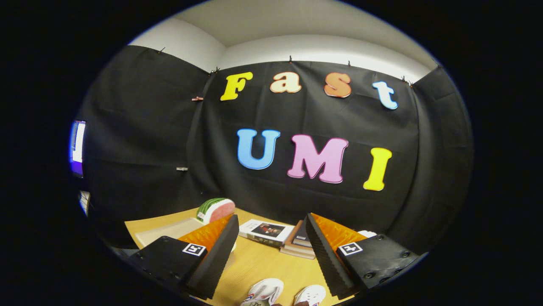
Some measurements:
If you stretched a string from the spot at (334,83) straight to the spot at (343,149), how long would it be? Round it. Answer in a sentence. Taking depth into account, the spot at (334,83) and the spot at (343,149) are 55 cm apart.
If you stretched a string from the spot at (343,175) straight to the spot at (369,153), how long would it be? Round it. Answer in a sentence. Taking depth into account, the spot at (343,175) and the spot at (369,153) are 24 cm apart.
If you stretched a string from the spot at (235,114) straight to the spot at (216,196), how long would it be? Round it. Answer in a sentence. Taking depth into account, the spot at (235,114) and the spot at (216,196) are 79 cm apart.
